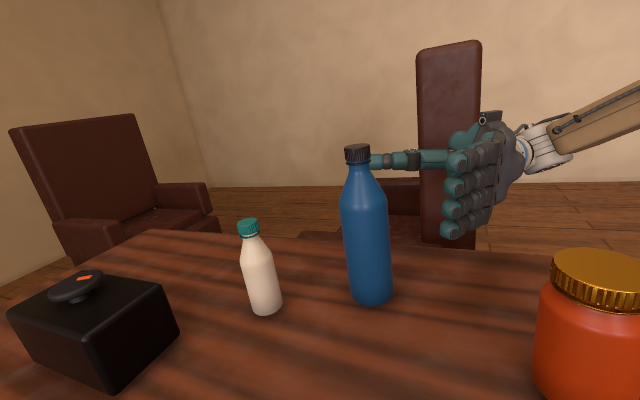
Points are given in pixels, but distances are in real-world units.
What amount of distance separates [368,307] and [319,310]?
6.9 cm

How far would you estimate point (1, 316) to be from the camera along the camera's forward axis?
528 mm

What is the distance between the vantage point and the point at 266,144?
3.827 metres

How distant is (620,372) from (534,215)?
2442mm

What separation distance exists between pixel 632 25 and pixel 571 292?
321.9cm

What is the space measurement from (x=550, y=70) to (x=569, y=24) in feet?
1.098

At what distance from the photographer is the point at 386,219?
1.246ft

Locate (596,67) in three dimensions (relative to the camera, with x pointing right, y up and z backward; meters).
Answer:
(2.211, 1.059, -2.362)

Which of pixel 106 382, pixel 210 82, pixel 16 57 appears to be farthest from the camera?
pixel 210 82

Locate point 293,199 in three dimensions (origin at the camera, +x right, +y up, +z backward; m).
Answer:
(-0.304, 0.006, -3.394)

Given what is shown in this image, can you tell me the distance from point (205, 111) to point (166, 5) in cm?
130.0

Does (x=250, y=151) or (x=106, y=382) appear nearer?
(x=106, y=382)

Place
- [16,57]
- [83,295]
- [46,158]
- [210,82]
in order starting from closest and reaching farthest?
[83,295] → [46,158] → [16,57] → [210,82]

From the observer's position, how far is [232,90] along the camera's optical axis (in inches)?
146.79

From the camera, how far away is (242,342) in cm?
38.6

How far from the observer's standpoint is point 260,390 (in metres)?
0.318

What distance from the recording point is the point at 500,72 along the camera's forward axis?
261.2 centimetres

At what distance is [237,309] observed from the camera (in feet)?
1.478

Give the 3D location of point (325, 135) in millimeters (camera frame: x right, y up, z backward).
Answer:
(65, 757, -3467)

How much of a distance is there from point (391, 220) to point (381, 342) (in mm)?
1057

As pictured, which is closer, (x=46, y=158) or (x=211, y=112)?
(x=46, y=158)

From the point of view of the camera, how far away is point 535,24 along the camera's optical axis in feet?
7.901

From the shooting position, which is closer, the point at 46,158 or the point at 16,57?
the point at 46,158
